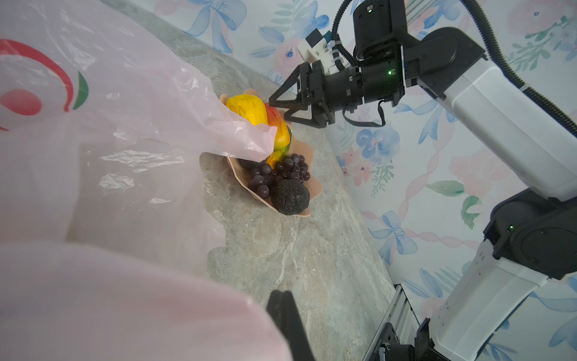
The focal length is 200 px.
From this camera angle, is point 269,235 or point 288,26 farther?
point 288,26

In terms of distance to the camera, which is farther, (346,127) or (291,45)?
(346,127)

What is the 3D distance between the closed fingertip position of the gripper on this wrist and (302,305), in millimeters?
296

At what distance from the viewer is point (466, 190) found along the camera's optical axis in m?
0.584

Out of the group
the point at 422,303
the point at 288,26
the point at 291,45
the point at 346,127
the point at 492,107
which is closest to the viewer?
the point at 492,107

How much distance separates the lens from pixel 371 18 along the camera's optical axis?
291 millimetres

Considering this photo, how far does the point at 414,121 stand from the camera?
67.0 centimetres

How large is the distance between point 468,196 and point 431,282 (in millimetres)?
275

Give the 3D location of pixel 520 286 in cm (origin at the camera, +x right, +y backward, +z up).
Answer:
(33.5, -28.4, -13.5)

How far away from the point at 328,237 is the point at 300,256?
0.132 m

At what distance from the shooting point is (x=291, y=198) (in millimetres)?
310

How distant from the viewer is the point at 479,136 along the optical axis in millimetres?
272

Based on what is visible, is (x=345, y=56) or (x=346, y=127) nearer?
(x=345, y=56)

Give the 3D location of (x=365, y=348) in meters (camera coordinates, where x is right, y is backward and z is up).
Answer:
(0.171, -0.424, -0.325)

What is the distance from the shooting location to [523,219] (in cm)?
27.6

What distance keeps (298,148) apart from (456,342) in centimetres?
43.8

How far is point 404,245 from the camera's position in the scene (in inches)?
27.18

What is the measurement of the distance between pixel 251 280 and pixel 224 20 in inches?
21.25

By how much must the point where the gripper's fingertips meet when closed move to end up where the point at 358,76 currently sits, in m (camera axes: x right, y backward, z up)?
(0.117, -0.222, 0.209)

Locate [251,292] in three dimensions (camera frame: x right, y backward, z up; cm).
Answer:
(-4.8, -29.4, -14.8)

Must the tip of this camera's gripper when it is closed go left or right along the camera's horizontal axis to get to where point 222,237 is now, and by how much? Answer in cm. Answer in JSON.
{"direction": "left", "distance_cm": 9.2}

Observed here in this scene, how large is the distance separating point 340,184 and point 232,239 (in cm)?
50.0

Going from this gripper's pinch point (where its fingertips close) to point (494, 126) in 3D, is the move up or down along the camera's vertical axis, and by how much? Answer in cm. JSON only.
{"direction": "up", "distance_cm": 12.0}

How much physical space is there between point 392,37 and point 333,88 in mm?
97

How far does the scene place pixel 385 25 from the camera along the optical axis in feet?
0.937

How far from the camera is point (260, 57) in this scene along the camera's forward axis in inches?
23.82

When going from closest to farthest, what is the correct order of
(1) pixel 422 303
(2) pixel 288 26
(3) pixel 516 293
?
1. (3) pixel 516 293
2. (2) pixel 288 26
3. (1) pixel 422 303
